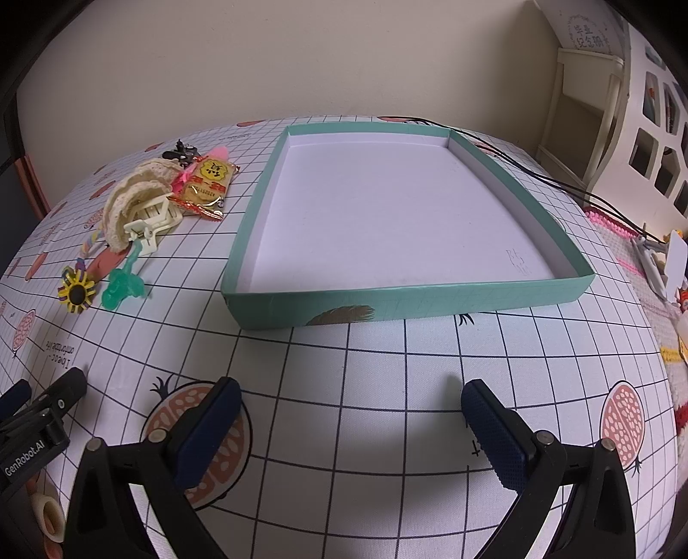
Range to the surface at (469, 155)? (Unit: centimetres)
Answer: Approximately 26.8 cm
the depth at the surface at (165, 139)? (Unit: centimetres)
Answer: Approximately 46.8 cm
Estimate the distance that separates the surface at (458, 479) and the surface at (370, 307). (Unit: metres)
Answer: Approximately 0.090 m
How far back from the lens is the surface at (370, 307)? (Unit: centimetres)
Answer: Approximately 12.4 cm
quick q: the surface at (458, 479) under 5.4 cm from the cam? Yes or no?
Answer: No
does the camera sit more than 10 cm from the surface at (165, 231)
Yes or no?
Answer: Yes
